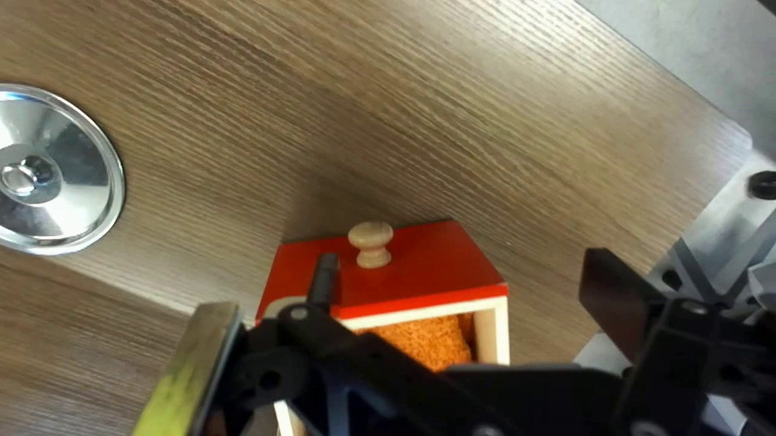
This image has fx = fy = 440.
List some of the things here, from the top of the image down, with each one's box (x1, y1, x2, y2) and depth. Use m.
silver metal pot lid: [0, 84, 125, 255]; 0.252 m
red wooden drawer box: [256, 220, 509, 436]; 0.210 m
orange sponge: [356, 315, 472, 371]; 0.217 m

